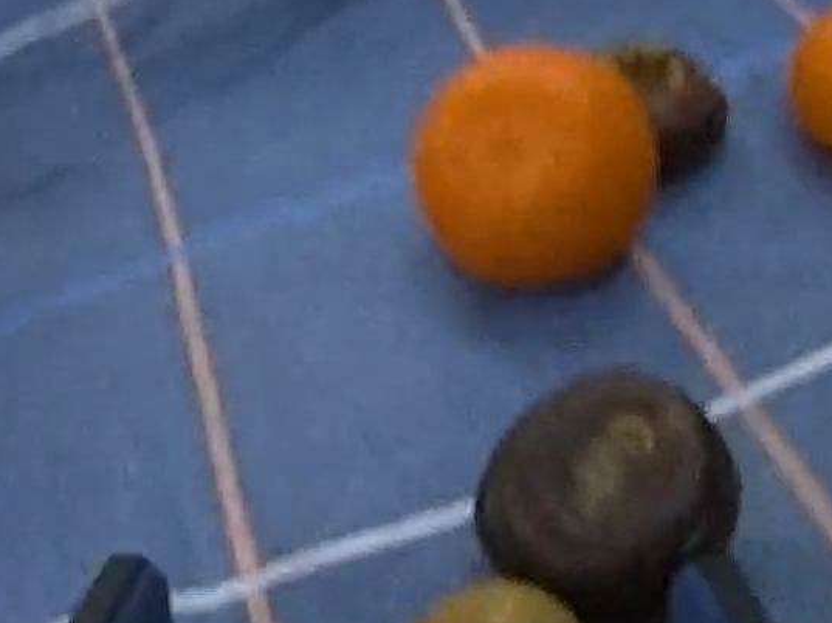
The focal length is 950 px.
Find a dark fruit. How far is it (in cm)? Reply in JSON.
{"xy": [608, 487], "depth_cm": 12.9}
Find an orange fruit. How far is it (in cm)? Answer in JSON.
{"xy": [538, 143], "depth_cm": 16.9}
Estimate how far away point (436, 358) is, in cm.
18.1
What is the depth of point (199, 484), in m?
0.170
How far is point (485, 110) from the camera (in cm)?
17.3
